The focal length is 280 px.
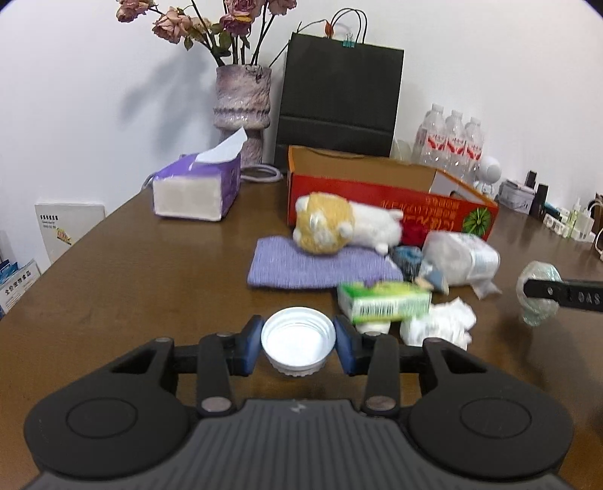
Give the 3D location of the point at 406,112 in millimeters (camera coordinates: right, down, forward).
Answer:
(278, -366, 628)

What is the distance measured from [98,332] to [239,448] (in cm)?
19.6

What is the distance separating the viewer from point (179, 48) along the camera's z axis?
54.3 cm

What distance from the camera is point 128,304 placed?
20.7 cm

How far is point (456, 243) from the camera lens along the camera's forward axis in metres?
0.272

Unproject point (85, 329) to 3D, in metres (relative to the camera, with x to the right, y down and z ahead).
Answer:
(-0.171, 0.061, 0.172)

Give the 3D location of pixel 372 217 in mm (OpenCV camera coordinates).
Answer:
(80, -39, 299)

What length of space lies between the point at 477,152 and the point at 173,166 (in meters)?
0.719

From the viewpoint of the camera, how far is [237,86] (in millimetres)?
498

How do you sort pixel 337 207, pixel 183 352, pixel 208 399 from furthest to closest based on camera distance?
pixel 337 207 → pixel 183 352 → pixel 208 399

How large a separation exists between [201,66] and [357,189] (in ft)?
1.858

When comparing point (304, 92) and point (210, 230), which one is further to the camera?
point (304, 92)

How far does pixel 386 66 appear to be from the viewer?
1.578ft

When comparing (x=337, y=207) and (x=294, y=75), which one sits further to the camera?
(x=294, y=75)

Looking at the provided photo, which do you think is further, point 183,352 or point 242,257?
point 242,257

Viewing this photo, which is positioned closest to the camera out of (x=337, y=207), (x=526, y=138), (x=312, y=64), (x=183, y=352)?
(x=183, y=352)

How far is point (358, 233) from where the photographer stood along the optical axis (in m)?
0.299

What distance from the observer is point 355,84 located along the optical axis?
1.681 ft

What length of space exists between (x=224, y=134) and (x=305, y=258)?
0.442m

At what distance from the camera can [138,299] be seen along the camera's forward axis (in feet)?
0.704

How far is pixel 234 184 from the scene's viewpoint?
41.2cm

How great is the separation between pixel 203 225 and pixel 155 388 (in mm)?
305

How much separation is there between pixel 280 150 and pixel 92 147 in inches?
24.37
